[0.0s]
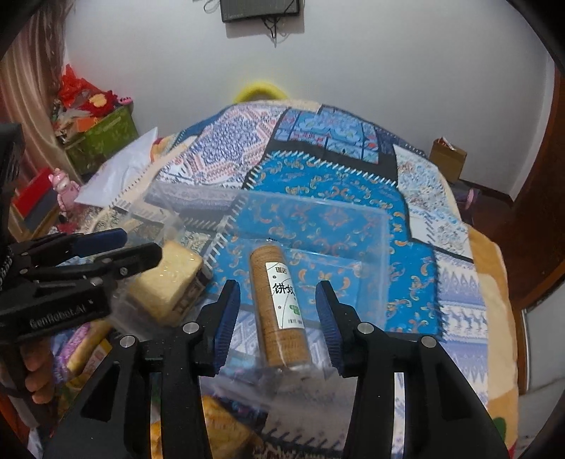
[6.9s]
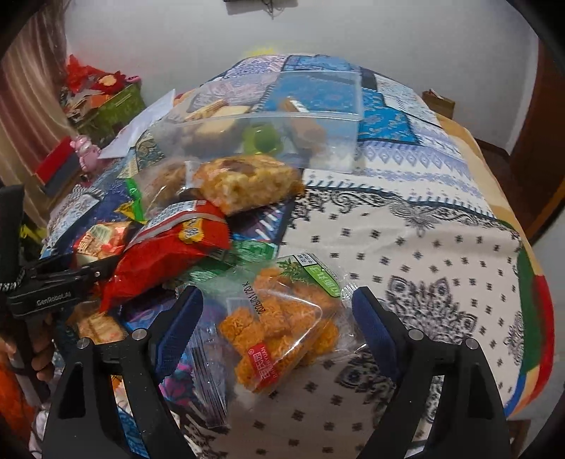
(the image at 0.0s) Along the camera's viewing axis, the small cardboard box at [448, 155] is 79.4 centimetres out.
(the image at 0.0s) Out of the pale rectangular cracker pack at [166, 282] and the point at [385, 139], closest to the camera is the pale rectangular cracker pack at [166, 282].
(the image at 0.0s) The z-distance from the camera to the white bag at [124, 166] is 66.4 centimetres.
